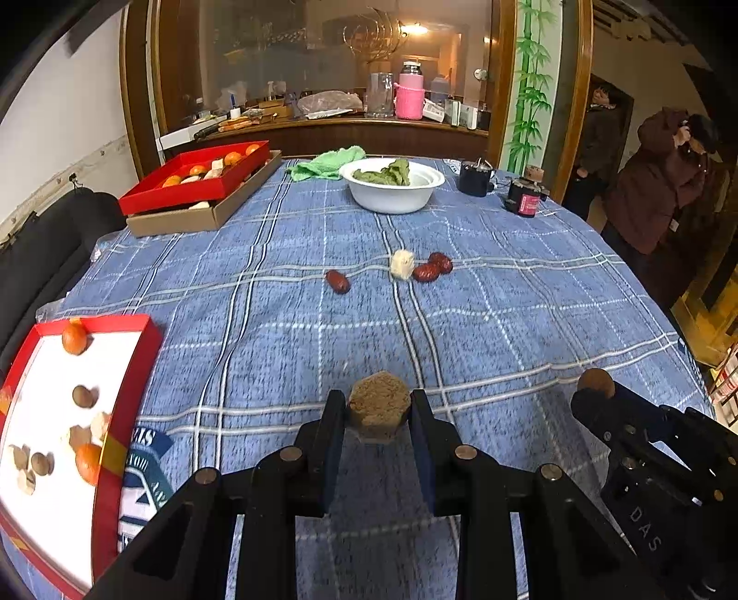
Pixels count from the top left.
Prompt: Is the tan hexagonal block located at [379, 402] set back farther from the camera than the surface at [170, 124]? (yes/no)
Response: no

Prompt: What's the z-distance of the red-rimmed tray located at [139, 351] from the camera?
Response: 17.8cm

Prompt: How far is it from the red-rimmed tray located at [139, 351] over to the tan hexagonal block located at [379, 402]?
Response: 20.9cm

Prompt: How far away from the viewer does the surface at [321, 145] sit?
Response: 70.5cm

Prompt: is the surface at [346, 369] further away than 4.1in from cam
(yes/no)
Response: yes

